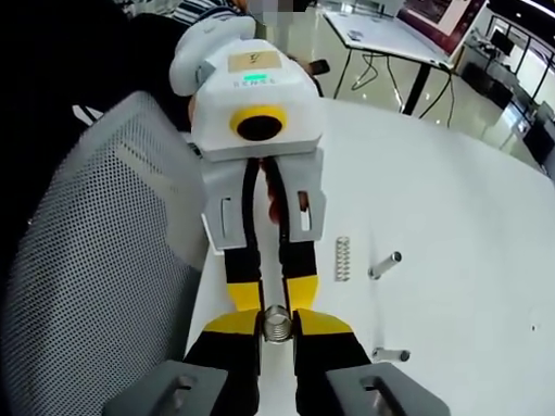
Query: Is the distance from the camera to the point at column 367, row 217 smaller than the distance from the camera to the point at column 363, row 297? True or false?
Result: false
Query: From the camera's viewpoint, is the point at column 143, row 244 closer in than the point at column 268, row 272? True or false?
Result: true
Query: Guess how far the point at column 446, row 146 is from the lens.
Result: approximately 393mm
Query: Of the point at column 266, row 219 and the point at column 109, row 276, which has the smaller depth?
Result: the point at column 109, row 276
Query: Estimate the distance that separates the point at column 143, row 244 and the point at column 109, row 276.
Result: approximately 53mm
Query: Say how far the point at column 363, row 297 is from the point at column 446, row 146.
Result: approximately 398mm
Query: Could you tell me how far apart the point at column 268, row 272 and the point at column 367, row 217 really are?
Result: approximately 148mm
